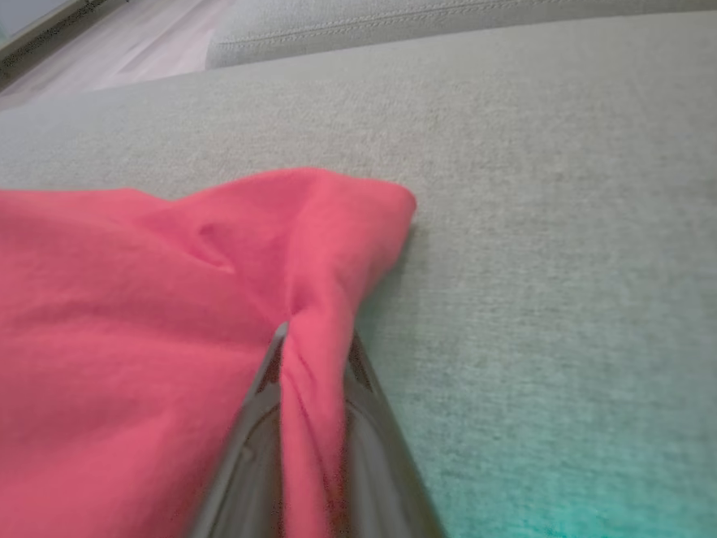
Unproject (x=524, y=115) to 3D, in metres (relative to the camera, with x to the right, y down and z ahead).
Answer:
(0.060, -0.055, 0.157)

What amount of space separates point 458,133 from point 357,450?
12.6cm

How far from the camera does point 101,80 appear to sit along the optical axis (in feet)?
5.029

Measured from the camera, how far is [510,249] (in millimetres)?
114

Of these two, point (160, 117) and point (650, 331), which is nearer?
point (650, 331)

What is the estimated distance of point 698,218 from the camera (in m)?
0.112

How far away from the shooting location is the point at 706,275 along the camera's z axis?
100 mm

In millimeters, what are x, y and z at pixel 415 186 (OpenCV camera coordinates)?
(18, -27, 138)

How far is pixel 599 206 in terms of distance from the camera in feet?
0.391

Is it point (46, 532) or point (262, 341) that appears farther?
point (262, 341)

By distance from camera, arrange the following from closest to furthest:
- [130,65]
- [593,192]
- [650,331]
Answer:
[650,331], [593,192], [130,65]

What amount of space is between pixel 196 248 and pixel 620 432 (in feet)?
0.352

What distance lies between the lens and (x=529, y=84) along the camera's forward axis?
175 mm

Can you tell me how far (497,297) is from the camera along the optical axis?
4.10 inches

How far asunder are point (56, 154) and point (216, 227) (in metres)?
0.189

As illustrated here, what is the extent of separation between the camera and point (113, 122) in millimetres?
240

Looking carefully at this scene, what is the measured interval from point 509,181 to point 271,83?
0.161 m

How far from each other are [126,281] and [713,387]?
0.130 metres

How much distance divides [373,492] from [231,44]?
509mm

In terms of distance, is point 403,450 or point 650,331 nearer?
point 403,450

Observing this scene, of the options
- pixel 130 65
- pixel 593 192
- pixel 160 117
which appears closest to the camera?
pixel 593 192

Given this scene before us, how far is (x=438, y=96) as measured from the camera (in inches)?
7.10

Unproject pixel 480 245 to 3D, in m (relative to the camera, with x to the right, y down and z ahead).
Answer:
(0.033, -0.006, 0.116)
